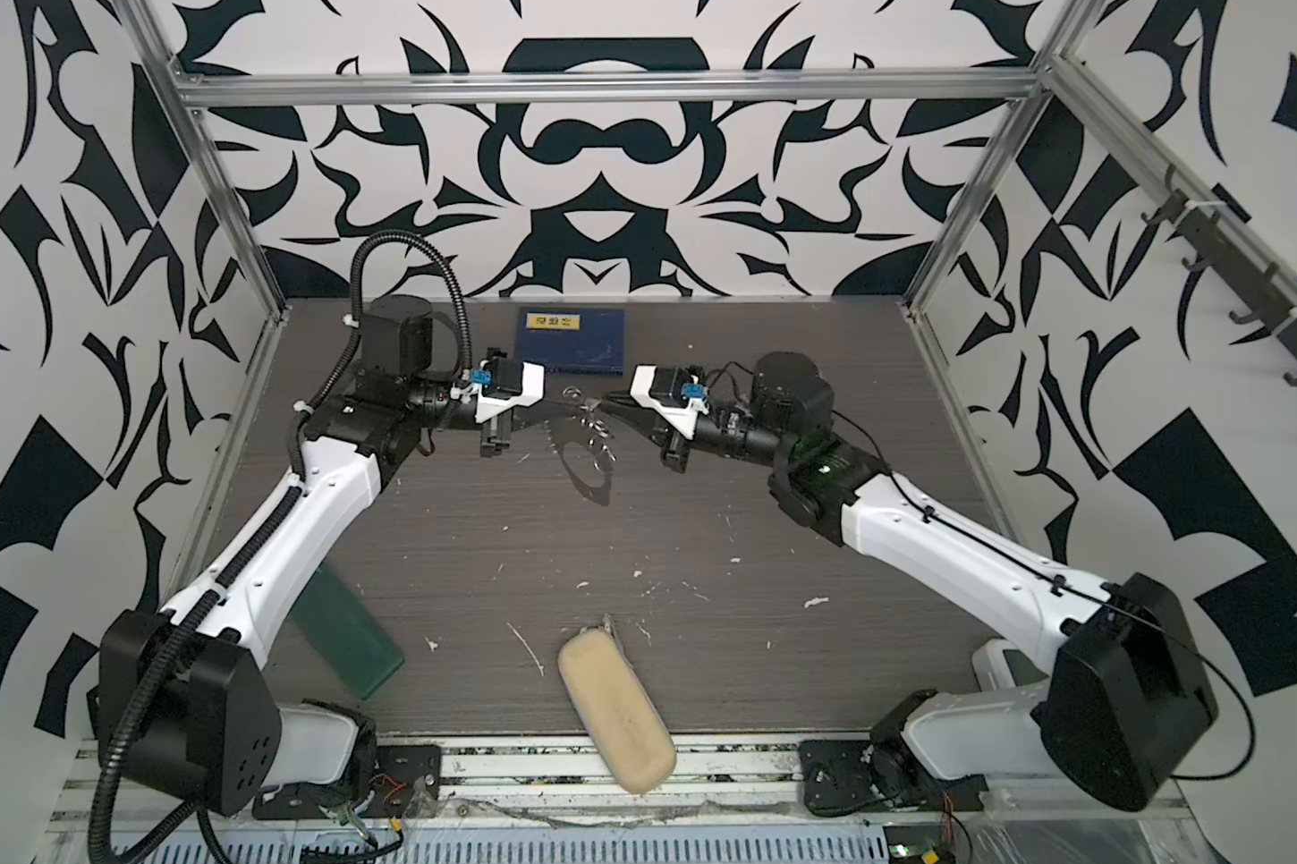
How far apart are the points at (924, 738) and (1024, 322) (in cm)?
64.0
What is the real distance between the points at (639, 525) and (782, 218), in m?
0.58
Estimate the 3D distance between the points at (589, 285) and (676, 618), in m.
0.62
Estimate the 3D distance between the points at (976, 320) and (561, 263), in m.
0.70
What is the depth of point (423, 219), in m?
1.14
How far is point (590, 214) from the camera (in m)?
1.14
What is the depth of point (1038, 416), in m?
0.97
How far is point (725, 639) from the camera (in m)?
0.86
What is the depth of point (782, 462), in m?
0.62
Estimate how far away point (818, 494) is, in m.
0.59
